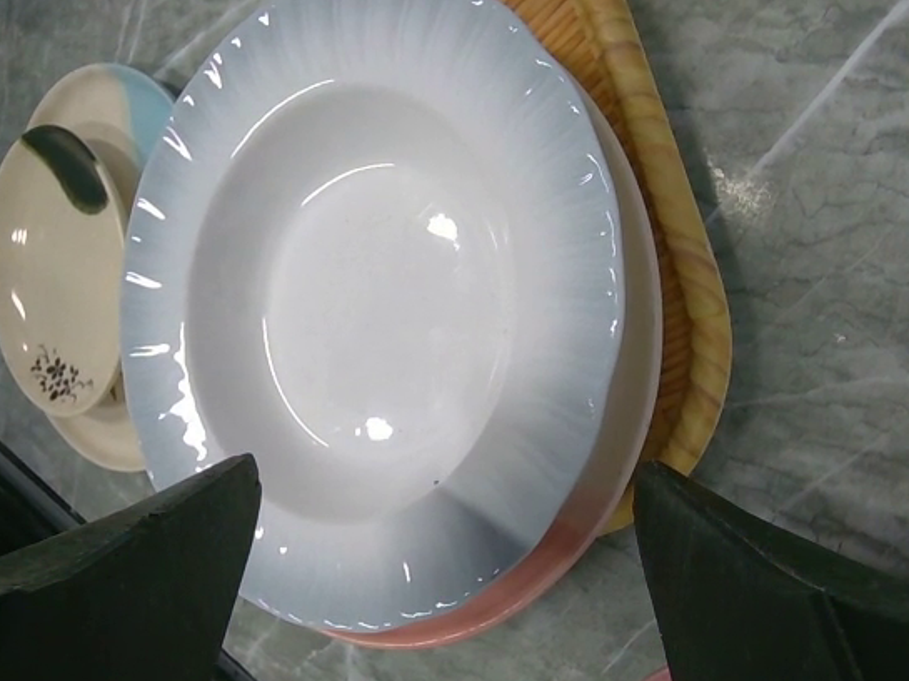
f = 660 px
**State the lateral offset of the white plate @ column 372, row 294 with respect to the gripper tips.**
2.5 cm left.

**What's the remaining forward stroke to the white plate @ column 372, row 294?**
7.5 cm.

